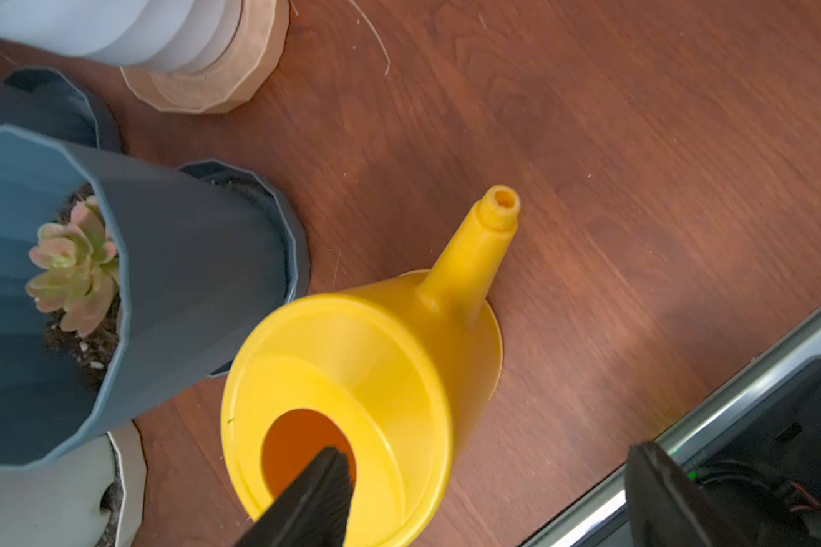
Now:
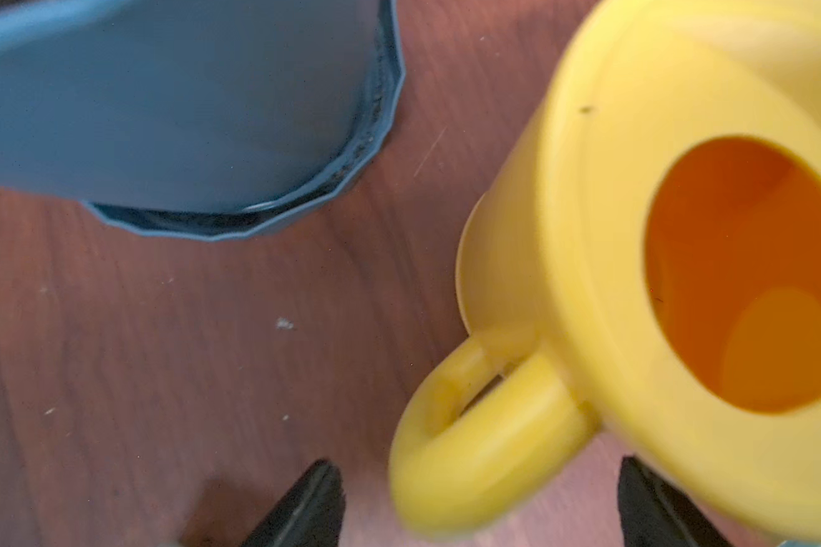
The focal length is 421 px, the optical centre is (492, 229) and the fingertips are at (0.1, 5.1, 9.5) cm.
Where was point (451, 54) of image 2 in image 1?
[330, 195]
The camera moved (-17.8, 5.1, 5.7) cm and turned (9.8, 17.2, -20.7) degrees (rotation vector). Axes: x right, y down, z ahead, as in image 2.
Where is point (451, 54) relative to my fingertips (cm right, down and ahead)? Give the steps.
In image 1: (330, 195)
Lens distortion: small
With the camera's turn undone = (330, 195) rotated by (-9.8, -17.2, 20.7) degrees = (181, 177)
Parallax in x = 181 - 451 = -270 px
Pixels from centre = 181 - 492 = -311 px
Depth = (focal length * move right - pixels from centre * move ahead) / parallax = (421 * (-17.8) - (-311) * 5.7) / (-270) = (-7493.8 - (-1772.7)) / (-270) = -5721.1 / (-270) = 21.2 cm
Right of the camera ≈ -2.1 cm
Down from the camera ≈ -8.2 cm
Offset = (right, down, depth) - fingertips = (-2.1, -8.2, 21.2) - (0.1, 5.1, 9.5) = (-2.2, -13.3, 11.7) cm
Between the fingers? no
